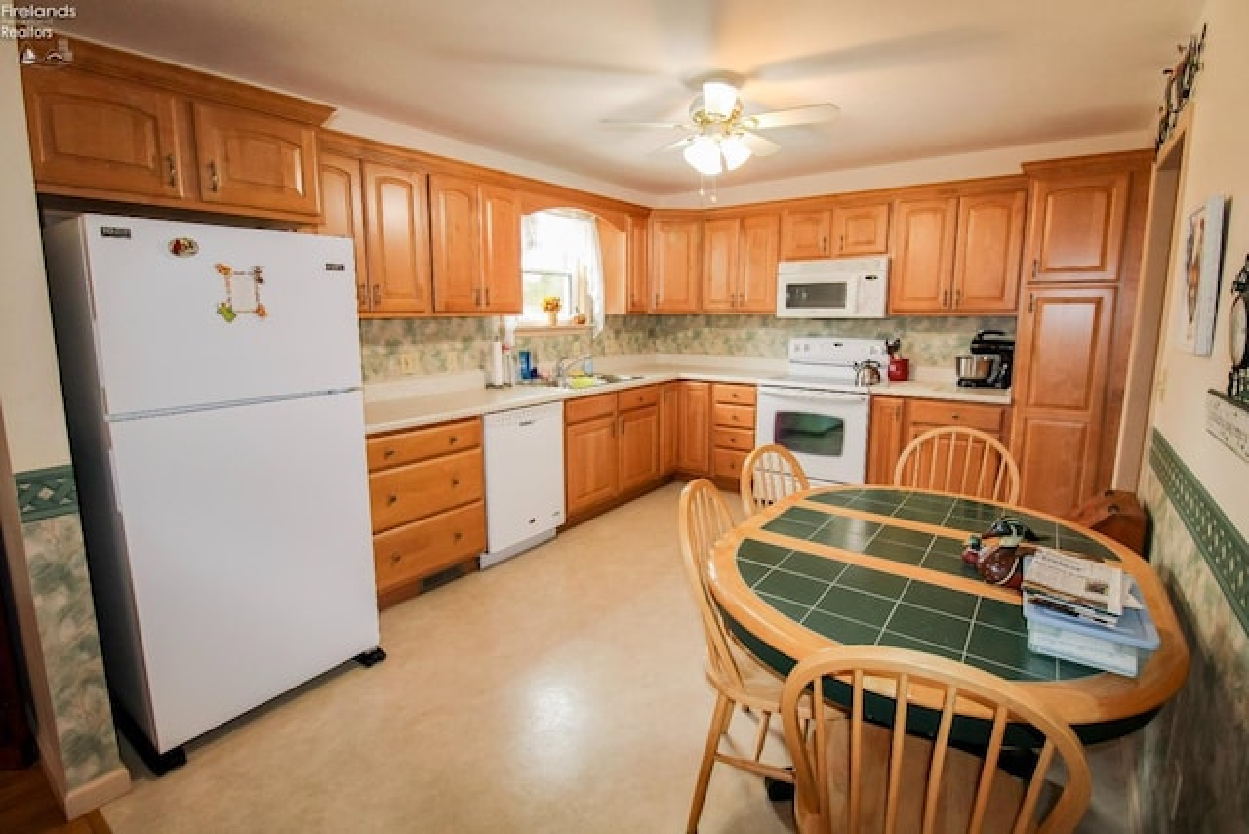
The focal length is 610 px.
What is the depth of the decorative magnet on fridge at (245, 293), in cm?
197.3
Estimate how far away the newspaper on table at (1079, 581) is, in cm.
130.0
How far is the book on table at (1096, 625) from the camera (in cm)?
118.1
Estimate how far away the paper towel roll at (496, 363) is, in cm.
395.3
